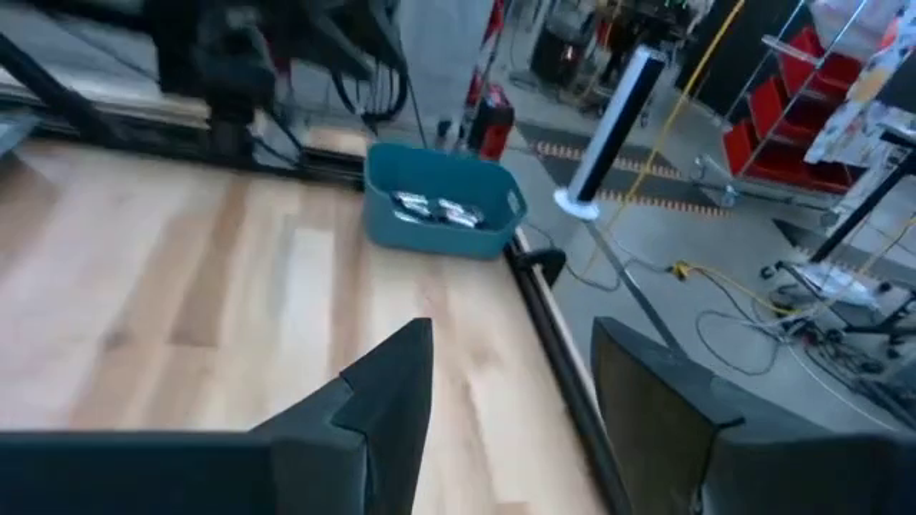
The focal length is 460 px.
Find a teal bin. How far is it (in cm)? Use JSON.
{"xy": [434, 173], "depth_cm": 64.7}
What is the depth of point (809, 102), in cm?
322.9
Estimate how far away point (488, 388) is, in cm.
44.5
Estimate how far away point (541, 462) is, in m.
0.397
